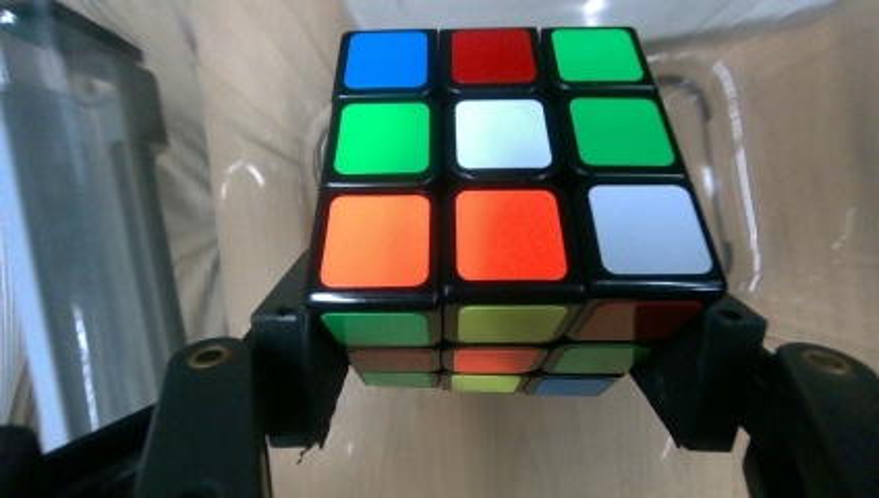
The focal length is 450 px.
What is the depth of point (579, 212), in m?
0.073
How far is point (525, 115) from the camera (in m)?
0.083
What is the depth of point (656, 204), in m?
0.073
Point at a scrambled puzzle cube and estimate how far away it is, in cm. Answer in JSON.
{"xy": [508, 196], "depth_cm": 7.5}
